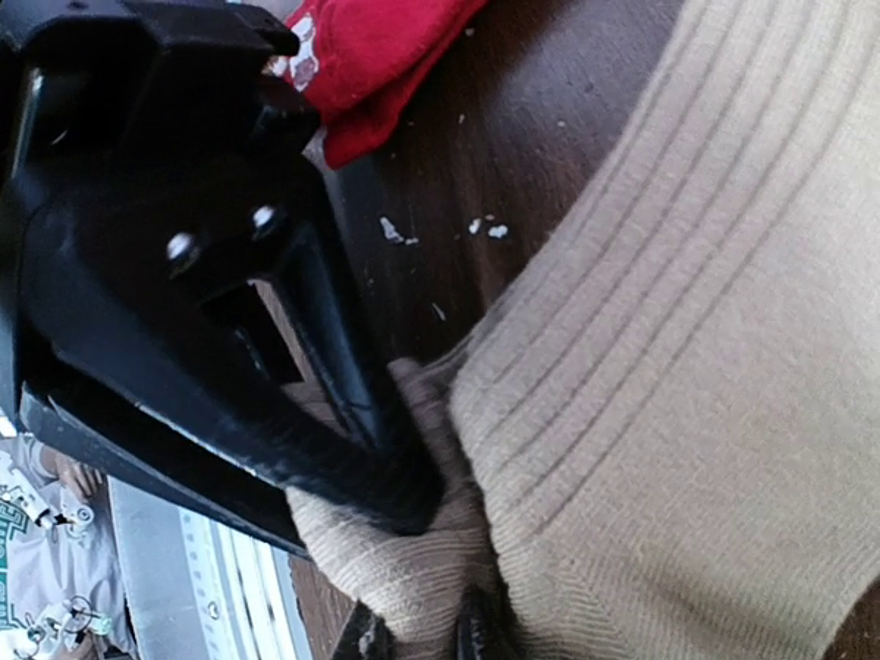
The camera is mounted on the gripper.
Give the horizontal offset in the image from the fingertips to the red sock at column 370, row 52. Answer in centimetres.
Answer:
left: 1.3 centimetres
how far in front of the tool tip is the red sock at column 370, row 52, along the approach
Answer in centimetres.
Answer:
6.1 centimetres
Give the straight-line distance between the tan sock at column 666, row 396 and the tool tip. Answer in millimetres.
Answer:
64 millimetres
